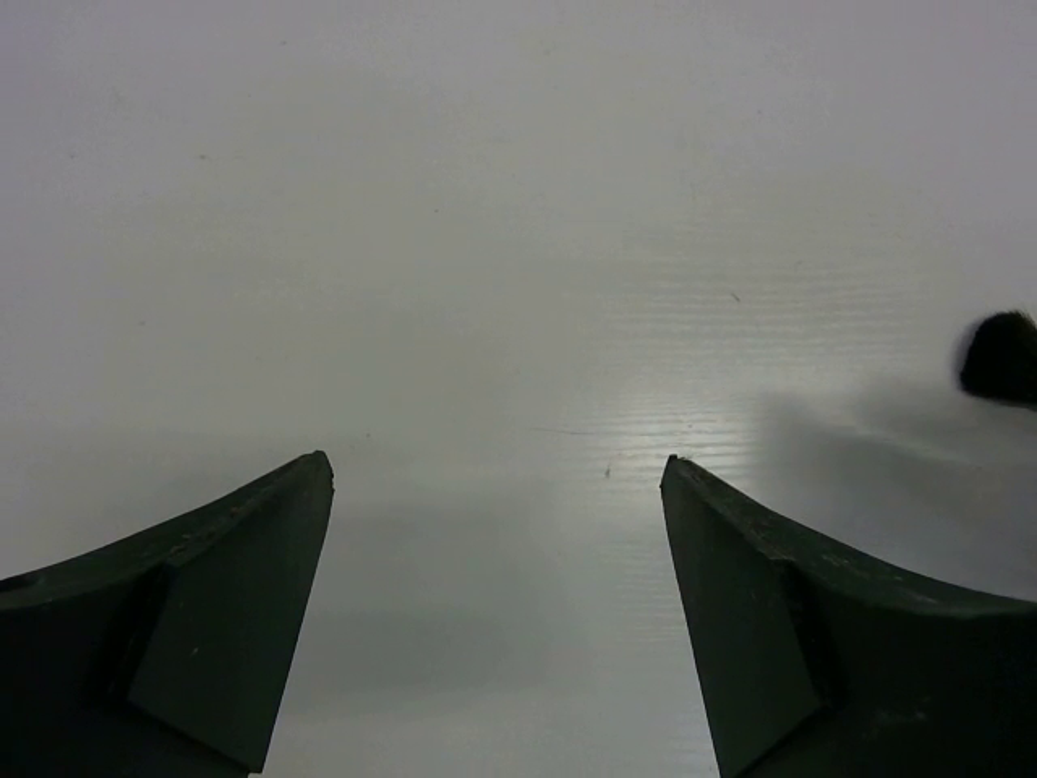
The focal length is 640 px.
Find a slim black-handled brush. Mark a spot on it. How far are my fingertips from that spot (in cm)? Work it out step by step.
Where the fingertips would meet: at (495, 469), depth ≈ 14.9 cm
Slim black-handled brush: at (998, 368), depth ≈ 27.3 cm
Ahead = object depth - fingertip depth = 27.3 - 14.9 = 12.4 cm
Right of the fingertips ≈ 21.3 cm
Down from the fingertips ≈ -2.8 cm
Total distance = sqrt(ahead^2 + right^2 + down^2) = sqrt(12.4^2 + 21.3^2 + (-2.8)^2) = 24.8 cm
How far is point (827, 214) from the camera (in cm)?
28.0
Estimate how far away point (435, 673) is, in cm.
25.1
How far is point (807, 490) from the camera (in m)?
0.264
